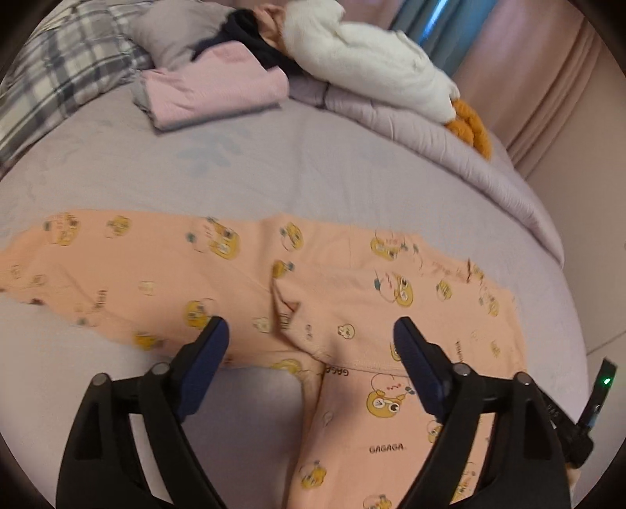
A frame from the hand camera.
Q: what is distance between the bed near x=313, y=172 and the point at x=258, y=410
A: 277 millimeters.
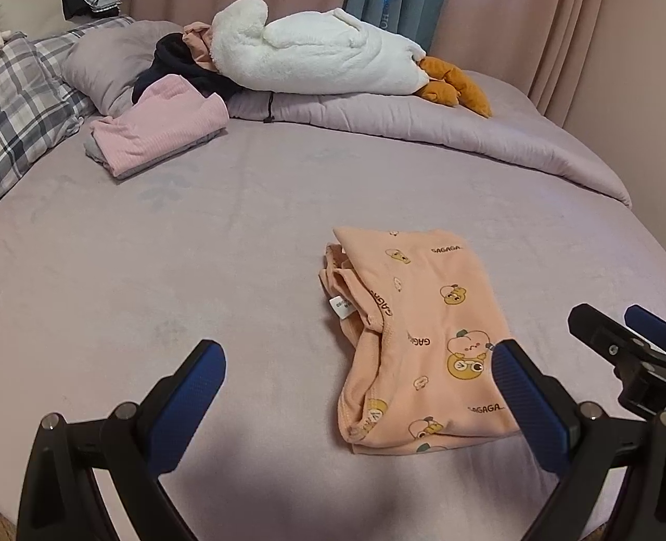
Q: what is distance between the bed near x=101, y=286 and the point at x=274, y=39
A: 525 millimeters.
